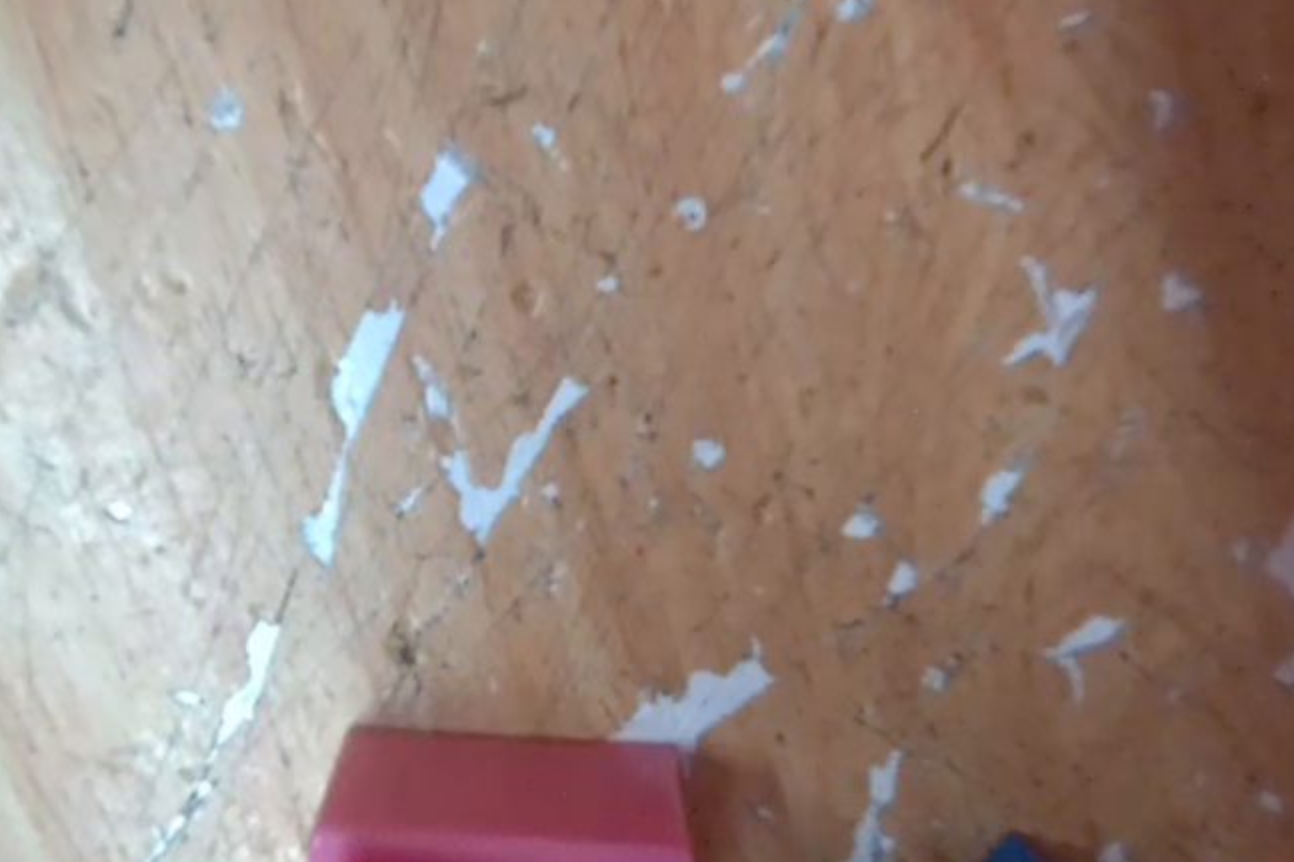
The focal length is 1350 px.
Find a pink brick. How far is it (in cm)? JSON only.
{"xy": [523, 825], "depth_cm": 11.1}
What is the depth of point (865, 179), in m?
0.114
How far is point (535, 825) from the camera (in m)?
0.111
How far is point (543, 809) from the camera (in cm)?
11.4
